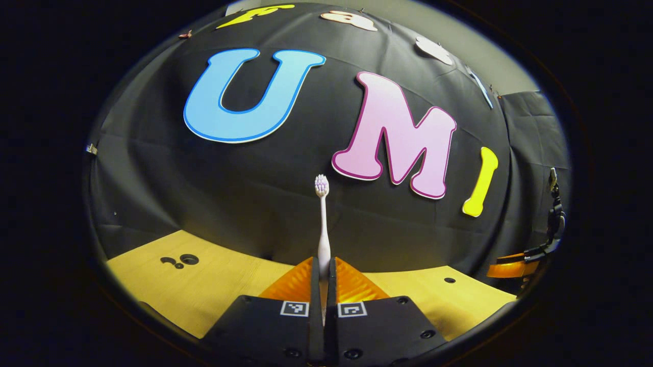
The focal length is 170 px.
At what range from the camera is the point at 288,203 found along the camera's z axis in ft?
1.11

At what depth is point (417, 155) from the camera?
13.36 inches

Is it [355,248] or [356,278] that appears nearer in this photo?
[356,278]

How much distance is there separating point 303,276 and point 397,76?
0.49 metres

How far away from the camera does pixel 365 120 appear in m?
0.31

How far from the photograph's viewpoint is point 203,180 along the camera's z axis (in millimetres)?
303

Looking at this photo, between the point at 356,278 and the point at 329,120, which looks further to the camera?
the point at 329,120

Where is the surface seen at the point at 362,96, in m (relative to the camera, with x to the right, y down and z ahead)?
(0.080, -0.225, 0.296)

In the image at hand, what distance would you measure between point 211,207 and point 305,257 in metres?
0.28

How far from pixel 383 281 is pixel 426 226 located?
0.754ft

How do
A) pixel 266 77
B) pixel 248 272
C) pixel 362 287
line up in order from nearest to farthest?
pixel 362 287 → pixel 266 77 → pixel 248 272

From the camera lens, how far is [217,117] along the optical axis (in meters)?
0.26

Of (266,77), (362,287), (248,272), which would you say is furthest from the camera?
(248,272)

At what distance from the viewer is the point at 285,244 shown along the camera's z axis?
373 millimetres

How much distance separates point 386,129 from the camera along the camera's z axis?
1.035 ft

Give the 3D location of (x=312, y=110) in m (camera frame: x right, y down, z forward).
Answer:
(-0.026, -0.177, 0.293)

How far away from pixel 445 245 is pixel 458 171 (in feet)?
1.01

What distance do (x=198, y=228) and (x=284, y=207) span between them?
0.28 m

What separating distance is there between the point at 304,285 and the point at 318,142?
0.928 feet

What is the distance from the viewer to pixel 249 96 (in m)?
0.27

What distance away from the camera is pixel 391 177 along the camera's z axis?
1.124 feet

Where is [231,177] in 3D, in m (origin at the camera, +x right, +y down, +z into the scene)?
(-0.203, -0.026, 0.310)
